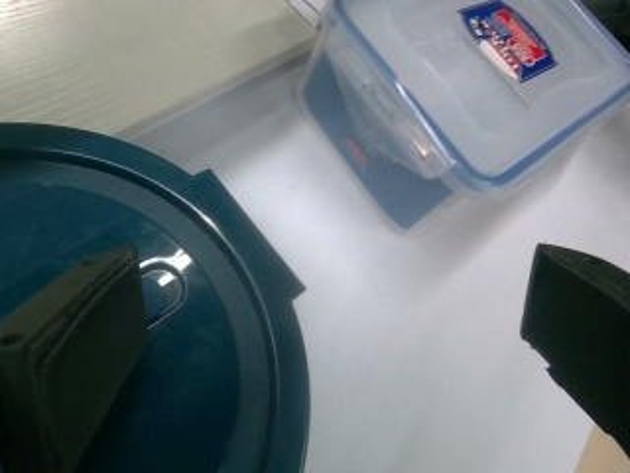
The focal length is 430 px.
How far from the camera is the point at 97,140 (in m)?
0.125

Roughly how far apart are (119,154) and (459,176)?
0.134m

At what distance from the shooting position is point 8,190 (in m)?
0.110

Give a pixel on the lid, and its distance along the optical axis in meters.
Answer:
(215,341), 0.115 meters

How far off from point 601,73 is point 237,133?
0.709 feet

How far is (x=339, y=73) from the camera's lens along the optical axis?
0.217m

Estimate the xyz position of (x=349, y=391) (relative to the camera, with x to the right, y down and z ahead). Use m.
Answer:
(0.016, 0.072, 0.199)

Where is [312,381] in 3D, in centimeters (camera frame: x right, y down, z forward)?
(-0.2, 6.6, 19.3)

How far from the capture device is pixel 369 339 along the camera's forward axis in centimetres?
21.3

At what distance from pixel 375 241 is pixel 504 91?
0.326 ft

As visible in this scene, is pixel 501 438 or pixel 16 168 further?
pixel 501 438

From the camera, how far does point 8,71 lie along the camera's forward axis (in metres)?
0.180

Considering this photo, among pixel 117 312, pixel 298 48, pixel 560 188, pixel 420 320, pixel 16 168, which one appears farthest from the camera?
pixel 560 188

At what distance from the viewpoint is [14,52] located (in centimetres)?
18.4

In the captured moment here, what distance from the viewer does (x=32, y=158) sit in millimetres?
117

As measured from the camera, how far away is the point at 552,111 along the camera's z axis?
0.228 m

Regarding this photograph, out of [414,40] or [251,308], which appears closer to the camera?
[251,308]

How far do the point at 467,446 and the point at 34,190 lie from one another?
214 millimetres
